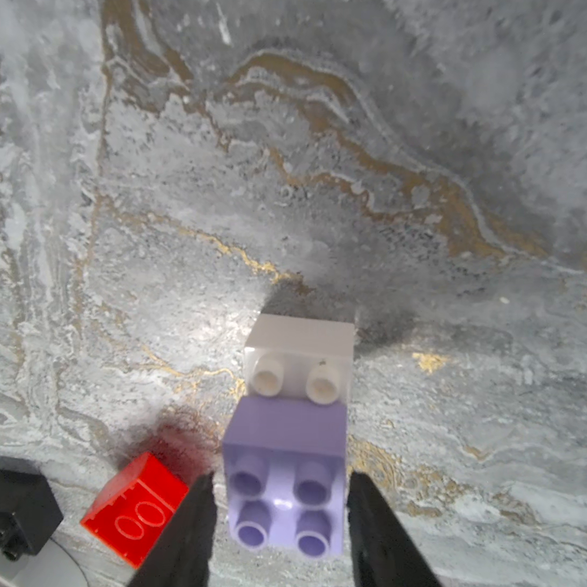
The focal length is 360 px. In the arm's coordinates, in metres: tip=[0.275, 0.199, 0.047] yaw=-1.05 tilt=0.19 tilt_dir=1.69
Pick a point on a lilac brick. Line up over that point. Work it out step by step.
Lilac brick: at (281, 505)
Going straight down, the gripper lands at: (288, 496)
Offset right in the image ~ -0.001 m
Offset up in the image ~ 0.005 m, ignoring height (the point only appears below the landing spot because of the viewpoint)
Image right, in the arm's axes = (cos(yaw), sin(yaw)) = (cos(-1.05), sin(-1.05)) = (0.498, -0.867)
Image up, in the arm's axes = (-sin(yaw), cos(yaw)) = (0.867, 0.498)
Move = offset right * image right + offset up * image up = -0.001 * (0.498, -0.867) + 0.005 * (0.867, 0.498) = (0.004, 0.003) m
Goal = tip + move = (0.275, 0.199) + (0.004, 0.003) = (0.279, 0.202) m
Distance to move = sqrt(0.004**2 + 0.003**2) = 0.005 m
Lined up before the move (within 0.02 m)? 0.005 < 0.02, so yes
